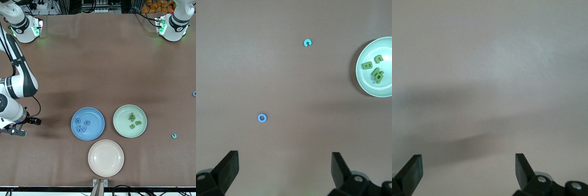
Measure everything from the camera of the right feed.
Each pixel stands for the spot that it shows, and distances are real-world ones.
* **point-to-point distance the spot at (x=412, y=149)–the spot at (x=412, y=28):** 17.4cm
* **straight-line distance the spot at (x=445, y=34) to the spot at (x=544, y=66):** 15.1cm
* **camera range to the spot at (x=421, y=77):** 21.8cm
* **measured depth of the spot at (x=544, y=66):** 23.8cm
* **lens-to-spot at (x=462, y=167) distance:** 24.0cm
